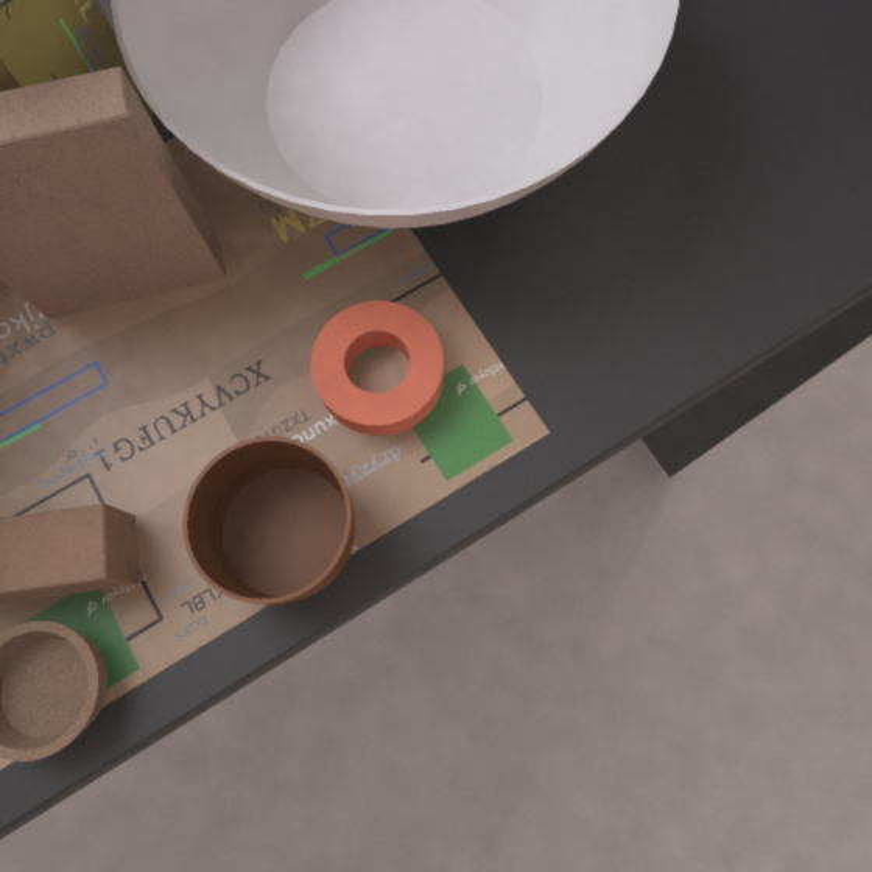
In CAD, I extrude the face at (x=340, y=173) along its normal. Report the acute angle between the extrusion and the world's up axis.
0°
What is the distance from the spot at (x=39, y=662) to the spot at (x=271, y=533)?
5 inches
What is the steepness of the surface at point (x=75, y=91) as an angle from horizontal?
0°
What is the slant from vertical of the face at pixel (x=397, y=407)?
90°
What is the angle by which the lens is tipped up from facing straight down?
15°
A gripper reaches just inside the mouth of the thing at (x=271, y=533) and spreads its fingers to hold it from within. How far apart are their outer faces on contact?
3 inches
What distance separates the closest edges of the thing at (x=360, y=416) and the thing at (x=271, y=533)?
1 inch
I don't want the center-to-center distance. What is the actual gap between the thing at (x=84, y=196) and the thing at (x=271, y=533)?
4 inches
